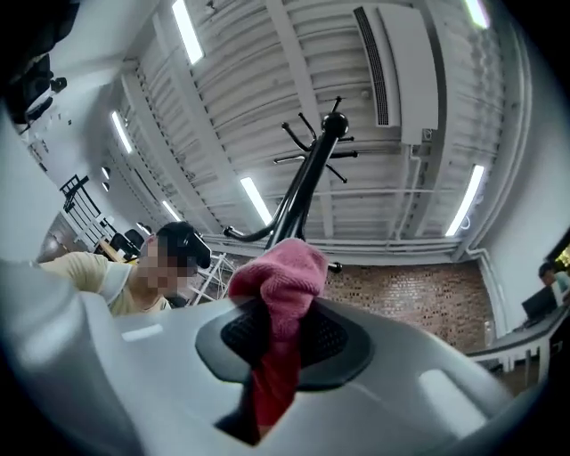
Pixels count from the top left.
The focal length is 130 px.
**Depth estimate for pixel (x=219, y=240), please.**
From the viewpoint of this photo, pixel (x=219, y=240) is 3.99 m away.

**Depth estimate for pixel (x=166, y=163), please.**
The z-distance from the camera to pixel (x=166, y=163) is 2.37 m.

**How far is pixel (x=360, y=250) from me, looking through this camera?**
The camera sees pixel (x=360, y=250) at a depth of 2.31 m.

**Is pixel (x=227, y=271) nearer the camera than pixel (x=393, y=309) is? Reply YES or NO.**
NO

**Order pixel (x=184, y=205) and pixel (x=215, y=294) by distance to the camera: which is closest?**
In the depth comparison of pixel (x=184, y=205) and pixel (x=215, y=294), the closer one is pixel (x=215, y=294).

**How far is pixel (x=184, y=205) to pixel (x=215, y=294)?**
In the real scene, pixel (x=184, y=205) and pixel (x=215, y=294) are separated by 2.76 m, point to point.

